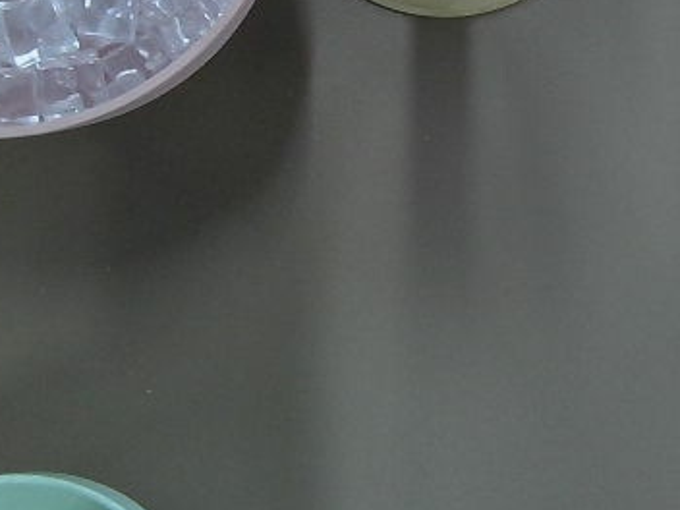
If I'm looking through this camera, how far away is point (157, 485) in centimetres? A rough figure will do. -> 39 cm.
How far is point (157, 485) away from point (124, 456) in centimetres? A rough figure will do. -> 2 cm.
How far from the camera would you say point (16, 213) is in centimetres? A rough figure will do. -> 40 cm.
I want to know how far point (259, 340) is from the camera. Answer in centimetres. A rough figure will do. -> 39 cm.
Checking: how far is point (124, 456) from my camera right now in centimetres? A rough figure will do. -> 39 cm.
